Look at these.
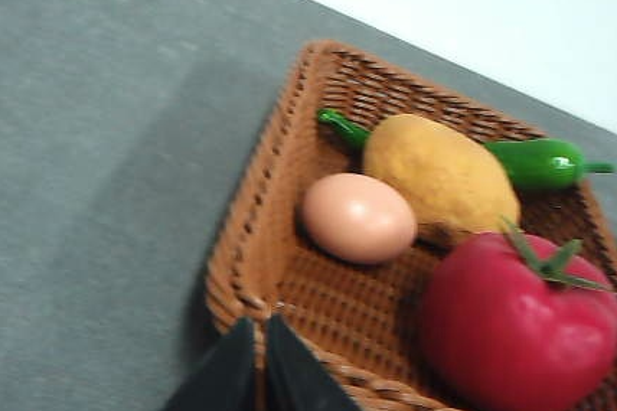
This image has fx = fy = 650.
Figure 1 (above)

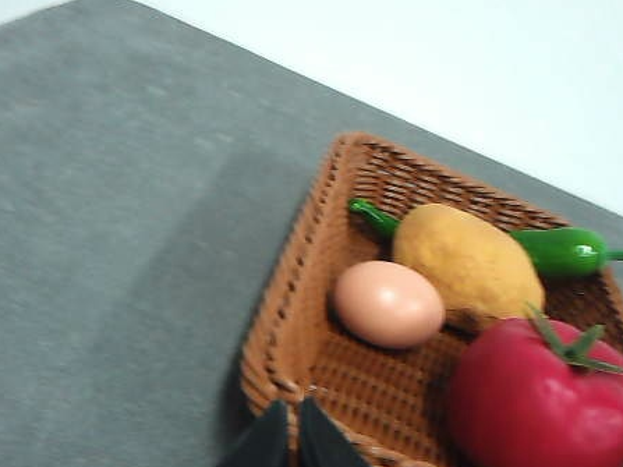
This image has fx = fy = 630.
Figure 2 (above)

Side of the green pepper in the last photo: right.
